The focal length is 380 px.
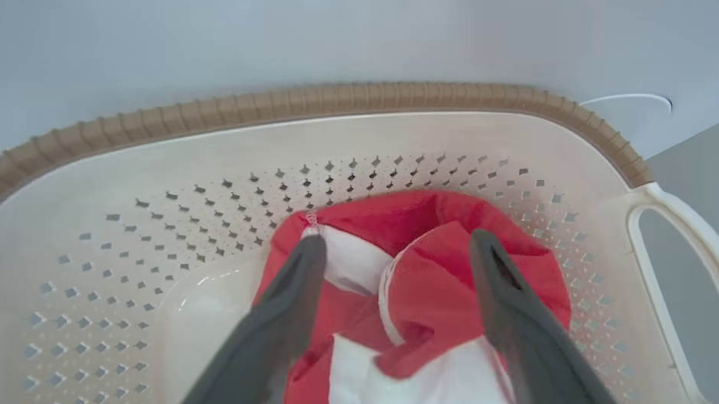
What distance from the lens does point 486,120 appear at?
159 millimetres

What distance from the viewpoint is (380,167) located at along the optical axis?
7.15 inches

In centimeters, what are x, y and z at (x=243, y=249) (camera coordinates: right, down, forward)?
(-6.9, 2.9, 23.5)

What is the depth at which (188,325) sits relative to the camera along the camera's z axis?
0.815 ft

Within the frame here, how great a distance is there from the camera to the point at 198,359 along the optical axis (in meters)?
0.244

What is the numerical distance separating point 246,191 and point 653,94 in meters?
0.208

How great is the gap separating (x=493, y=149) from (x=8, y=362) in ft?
0.716

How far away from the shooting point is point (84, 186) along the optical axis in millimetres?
149

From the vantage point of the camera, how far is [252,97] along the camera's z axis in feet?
0.445

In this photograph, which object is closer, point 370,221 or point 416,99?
point 416,99

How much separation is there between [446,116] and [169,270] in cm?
17.5

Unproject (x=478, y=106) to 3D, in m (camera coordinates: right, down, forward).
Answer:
(0.051, -0.041, 0.152)

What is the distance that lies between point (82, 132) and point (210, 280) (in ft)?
0.435

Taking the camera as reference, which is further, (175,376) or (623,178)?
(175,376)

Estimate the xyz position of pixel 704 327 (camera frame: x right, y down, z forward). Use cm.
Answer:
(28.2, 10.5, 27.1)

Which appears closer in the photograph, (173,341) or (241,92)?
(241,92)

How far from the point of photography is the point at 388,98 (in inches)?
5.64

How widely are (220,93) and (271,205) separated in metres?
0.076

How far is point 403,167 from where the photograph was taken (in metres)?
0.184

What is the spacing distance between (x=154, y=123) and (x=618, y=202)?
0.194 meters

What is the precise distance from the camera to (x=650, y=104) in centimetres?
17.7
